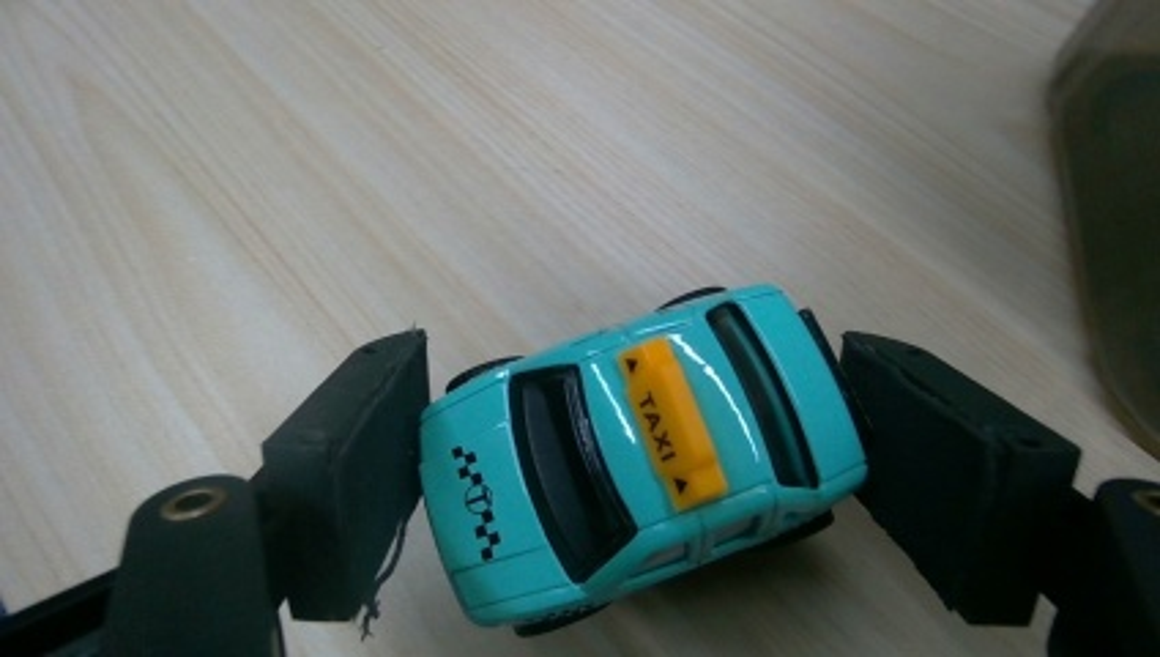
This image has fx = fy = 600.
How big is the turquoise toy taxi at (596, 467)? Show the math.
True size ≈ 5.2 cm
Endpoints: (434, 529), (833, 379)
Size in pixels = √((833 − 434)² + (529 − 379)²) = 426 px
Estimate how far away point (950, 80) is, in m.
0.165
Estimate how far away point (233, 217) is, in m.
0.149
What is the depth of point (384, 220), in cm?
14.8
